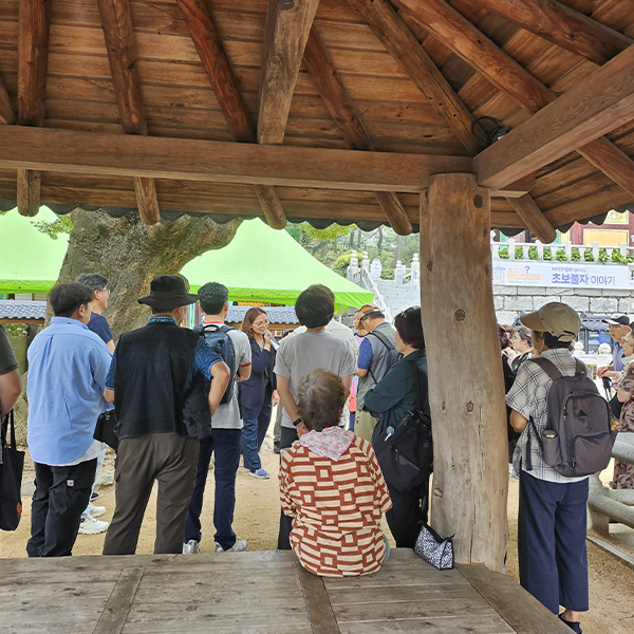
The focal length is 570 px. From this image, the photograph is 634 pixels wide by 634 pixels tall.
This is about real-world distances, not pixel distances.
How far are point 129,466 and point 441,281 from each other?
1.93 metres

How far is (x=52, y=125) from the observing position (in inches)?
128

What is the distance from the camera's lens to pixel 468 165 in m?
3.36

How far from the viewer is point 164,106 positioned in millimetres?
3213

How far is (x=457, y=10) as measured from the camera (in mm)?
2721

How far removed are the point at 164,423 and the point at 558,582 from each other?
2.26 meters

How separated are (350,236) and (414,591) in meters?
44.6

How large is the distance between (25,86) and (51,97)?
23 centimetres

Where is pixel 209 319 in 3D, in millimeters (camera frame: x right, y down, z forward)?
(-765, 19, 4055)

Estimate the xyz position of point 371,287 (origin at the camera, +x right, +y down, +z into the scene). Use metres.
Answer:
(2.11, -1.13, 22.05)

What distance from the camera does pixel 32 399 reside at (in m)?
3.38

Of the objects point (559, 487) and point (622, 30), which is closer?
point (622, 30)

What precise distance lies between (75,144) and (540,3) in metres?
2.36

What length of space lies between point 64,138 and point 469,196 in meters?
2.25

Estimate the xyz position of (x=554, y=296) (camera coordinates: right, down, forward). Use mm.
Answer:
(8300, -721, 19891)

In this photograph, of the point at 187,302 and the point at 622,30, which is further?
the point at 187,302

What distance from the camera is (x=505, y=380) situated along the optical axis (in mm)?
3543

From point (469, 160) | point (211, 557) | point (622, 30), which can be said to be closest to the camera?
point (622, 30)

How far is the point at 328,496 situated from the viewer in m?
2.43

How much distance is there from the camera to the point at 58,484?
129 inches

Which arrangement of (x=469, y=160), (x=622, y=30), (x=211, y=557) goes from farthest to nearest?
(x=469, y=160)
(x=211, y=557)
(x=622, y=30)

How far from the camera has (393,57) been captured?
121 inches
